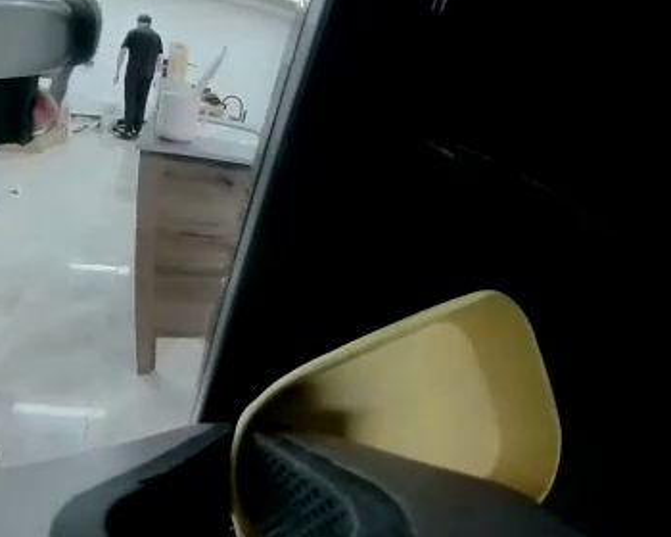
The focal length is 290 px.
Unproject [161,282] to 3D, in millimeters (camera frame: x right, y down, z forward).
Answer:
(-466, 40, 689)

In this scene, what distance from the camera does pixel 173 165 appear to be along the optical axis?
0.52m

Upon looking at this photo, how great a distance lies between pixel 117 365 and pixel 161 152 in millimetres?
760

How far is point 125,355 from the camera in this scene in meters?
0.81

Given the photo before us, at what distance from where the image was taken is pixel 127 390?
727mm

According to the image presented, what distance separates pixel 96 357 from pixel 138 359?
0.18m

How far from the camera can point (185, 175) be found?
0.55 meters

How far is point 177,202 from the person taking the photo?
57.6 centimetres

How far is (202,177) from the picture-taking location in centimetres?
57.1

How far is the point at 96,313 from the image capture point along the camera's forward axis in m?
0.87

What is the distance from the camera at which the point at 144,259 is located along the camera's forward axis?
0.62 metres

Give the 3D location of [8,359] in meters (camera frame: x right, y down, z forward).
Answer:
(-1.040, 0.318, 0.530)

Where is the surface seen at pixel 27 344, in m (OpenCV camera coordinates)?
(-1.033, 0.277, 0.611)

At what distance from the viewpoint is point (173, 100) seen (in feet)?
1.66
